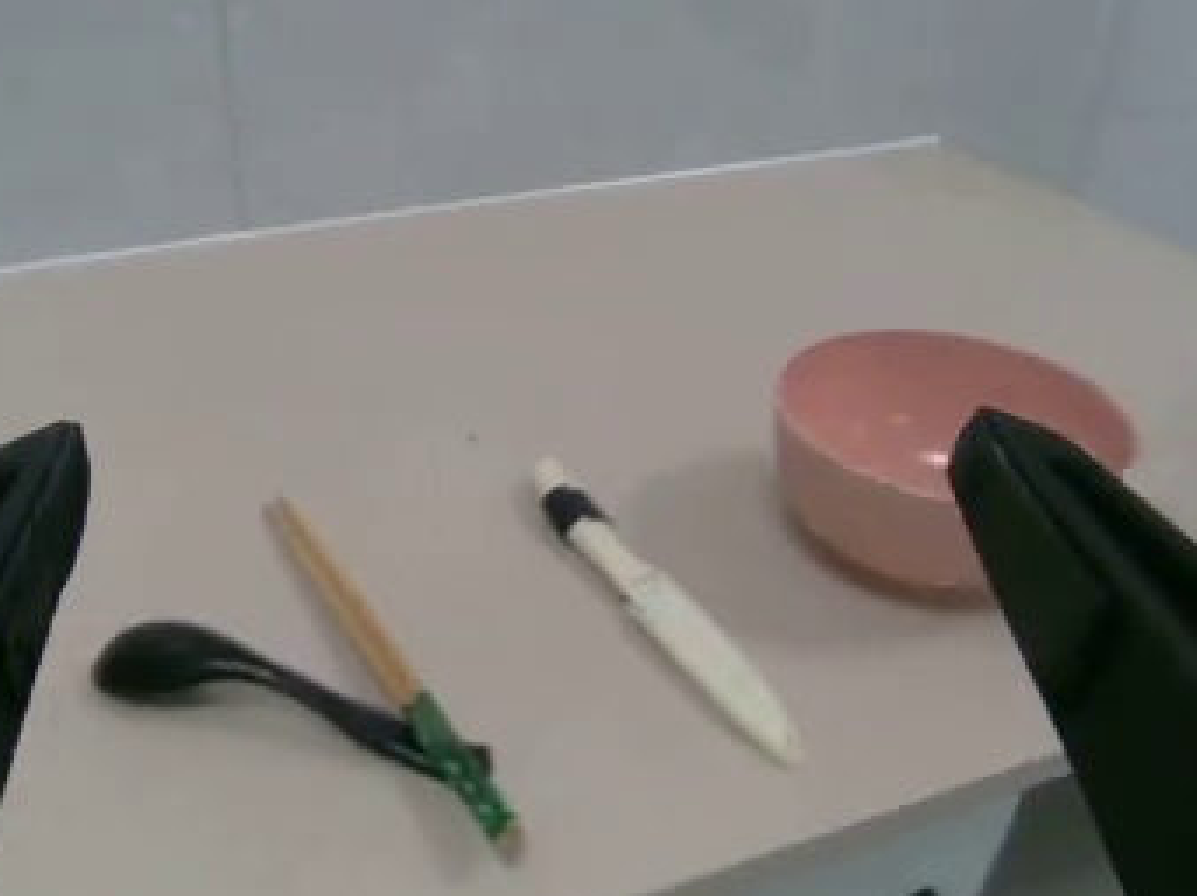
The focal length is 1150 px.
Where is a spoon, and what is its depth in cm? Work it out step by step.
Position in the image: (166, 656)
Edges: (104, 648), (403, 722)
Span in pixels = √((403 − 104)² + (722 − 648)²) = 308 px
Physical span ≈ 12.1 cm
Distance from the camera = focal length × physical span / span in pixels = 1150 × 12.1 / 308 = 45.2 cm
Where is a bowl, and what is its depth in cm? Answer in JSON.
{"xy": [883, 390], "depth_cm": 55.3}
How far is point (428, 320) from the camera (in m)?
0.733
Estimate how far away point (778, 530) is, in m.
0.540
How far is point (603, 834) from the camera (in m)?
0.393
